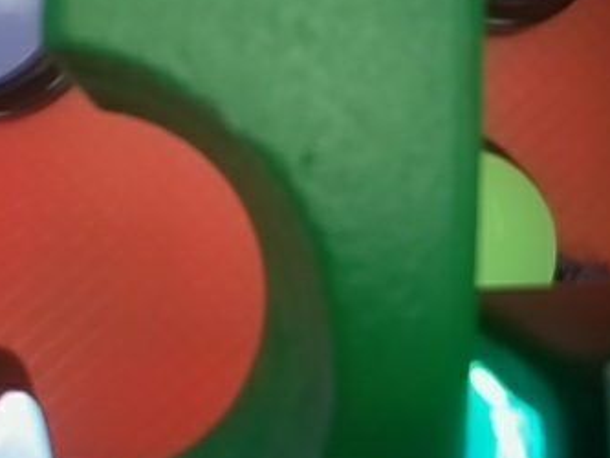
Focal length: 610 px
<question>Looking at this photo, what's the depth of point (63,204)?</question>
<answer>0.212 m</answer>
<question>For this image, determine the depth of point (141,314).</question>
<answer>0.221 m</answer>
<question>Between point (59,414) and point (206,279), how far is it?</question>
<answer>0.075 m</answer>
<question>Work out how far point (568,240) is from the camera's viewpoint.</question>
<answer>0.242 m</answer>
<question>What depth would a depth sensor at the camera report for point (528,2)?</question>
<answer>0.205 m</answer>
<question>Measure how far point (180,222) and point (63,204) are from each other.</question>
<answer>0.044 m</answer>
